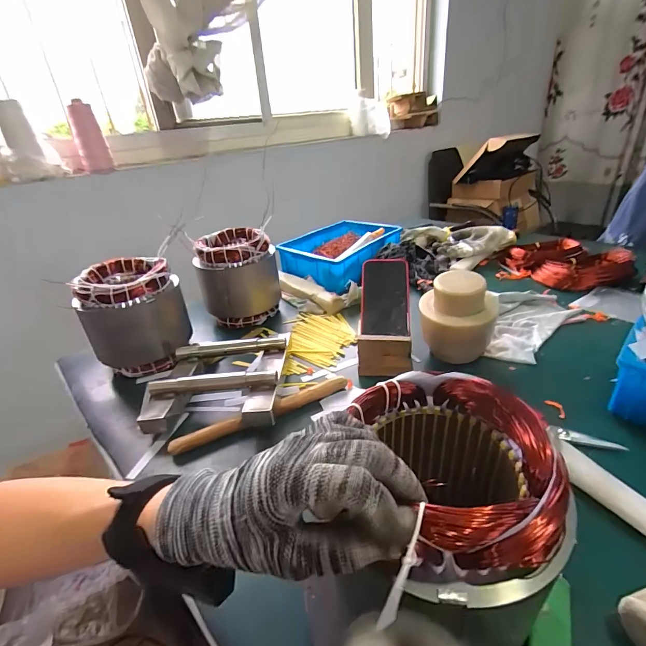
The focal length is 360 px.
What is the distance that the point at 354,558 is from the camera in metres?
0.180

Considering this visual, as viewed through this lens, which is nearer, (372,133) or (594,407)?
(594,407)

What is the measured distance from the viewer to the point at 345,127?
4.998 feet

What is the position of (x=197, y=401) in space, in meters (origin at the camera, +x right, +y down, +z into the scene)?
(-0.186, 0.117, 0.537)

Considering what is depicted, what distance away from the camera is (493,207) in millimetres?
1686

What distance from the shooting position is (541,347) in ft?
1.882

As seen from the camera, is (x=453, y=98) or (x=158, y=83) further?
(x=453, y=98)

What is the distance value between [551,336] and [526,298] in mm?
116

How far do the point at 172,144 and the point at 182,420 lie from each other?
3.163 feet

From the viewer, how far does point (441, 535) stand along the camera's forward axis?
0.178m

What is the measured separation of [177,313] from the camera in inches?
24.06

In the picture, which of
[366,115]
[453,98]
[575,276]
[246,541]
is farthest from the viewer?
[453,98]

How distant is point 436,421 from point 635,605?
0.178 meters

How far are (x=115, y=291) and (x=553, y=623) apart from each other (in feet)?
1.944

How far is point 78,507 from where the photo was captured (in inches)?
9.68

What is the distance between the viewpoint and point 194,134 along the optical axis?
3.796 feet

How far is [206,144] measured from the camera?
1.195m

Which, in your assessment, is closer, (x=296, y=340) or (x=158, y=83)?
(x=296, y=340)

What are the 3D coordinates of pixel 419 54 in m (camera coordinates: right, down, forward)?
(0.491, -1.362, 1.832)

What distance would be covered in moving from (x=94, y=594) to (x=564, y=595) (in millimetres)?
707

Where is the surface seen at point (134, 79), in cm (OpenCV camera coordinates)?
(-57.2, -73.8, 109.5)

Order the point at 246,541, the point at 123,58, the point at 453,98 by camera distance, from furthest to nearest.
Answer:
the point at 453,98 → the point at 123,58 → the point at 246,541

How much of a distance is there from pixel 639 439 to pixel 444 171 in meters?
1.776
